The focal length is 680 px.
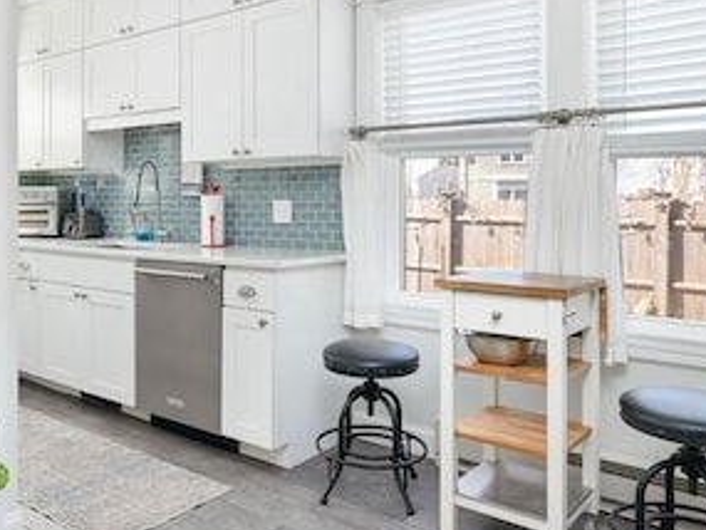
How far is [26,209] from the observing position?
4.64 meters

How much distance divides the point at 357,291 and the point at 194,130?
1.28 m

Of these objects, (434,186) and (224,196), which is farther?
(224,196)

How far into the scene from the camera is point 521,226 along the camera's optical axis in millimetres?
3207

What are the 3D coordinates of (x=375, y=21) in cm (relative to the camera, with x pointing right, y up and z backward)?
(10, 123, -340)

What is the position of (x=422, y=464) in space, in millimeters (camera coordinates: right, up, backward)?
(300, -925, -3340)

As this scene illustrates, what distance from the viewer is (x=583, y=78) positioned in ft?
9.49

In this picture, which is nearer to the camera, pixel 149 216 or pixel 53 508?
pixel 53 508

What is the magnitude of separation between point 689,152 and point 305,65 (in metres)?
1.66

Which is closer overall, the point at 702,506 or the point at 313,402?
the point at 702,506

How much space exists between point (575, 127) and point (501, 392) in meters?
1.19

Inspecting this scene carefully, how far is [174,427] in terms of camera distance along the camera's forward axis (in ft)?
11.9

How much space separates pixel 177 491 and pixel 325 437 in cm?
83

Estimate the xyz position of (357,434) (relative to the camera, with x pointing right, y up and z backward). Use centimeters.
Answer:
(0, -76, -319)

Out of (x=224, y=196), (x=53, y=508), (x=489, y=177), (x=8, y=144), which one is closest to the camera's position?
(x=8, y=144)

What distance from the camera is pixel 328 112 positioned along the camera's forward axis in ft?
10.9

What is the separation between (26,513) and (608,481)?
2.32 m

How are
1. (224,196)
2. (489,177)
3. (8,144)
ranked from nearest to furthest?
(8,144)
(489,177)
(224,196)

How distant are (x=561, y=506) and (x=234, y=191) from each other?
246 cm

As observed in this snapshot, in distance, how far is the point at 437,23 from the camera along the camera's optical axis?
3273 mm

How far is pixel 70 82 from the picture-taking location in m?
4.30

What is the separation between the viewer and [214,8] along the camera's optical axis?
351 cm

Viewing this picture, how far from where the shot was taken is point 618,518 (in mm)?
2769
